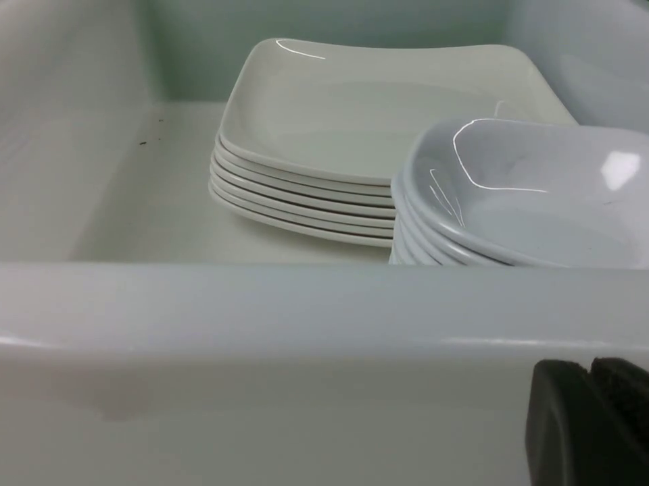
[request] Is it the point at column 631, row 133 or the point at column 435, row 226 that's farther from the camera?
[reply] the point at column 631, row 133
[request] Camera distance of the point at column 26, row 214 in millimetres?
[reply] 347 mm
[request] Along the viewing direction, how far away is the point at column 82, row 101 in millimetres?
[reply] 425 mm
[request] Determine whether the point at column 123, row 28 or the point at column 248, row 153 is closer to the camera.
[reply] the point at column 248, row 153
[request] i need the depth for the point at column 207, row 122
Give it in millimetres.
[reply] 551 mm
